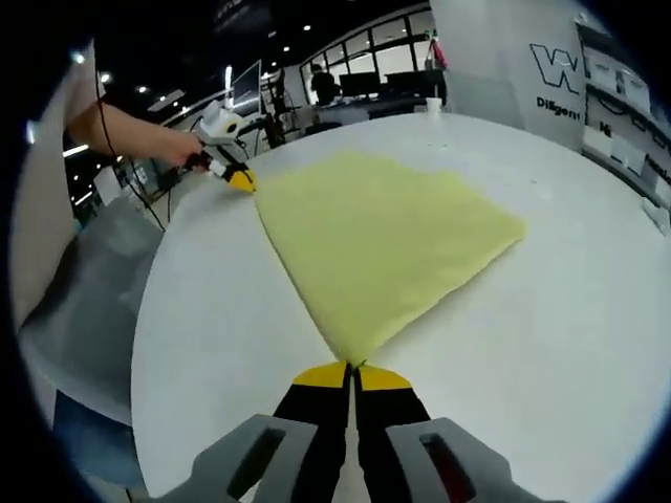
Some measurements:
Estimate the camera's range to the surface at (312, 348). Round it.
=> ~13 centimeters.
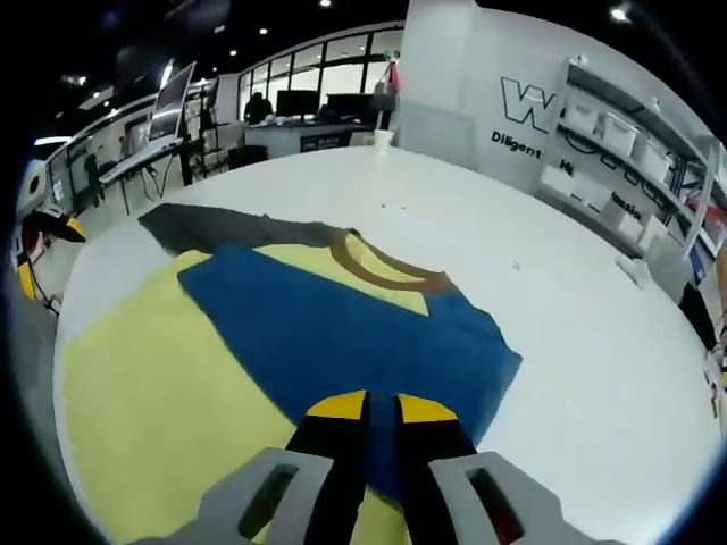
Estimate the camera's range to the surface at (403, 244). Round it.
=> ~29 centimeters.
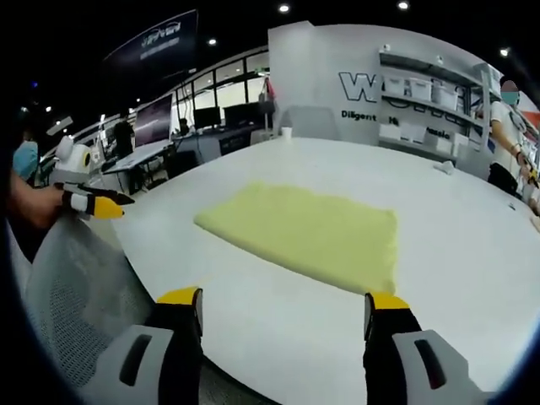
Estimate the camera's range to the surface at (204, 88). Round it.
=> ~366 centimeters.
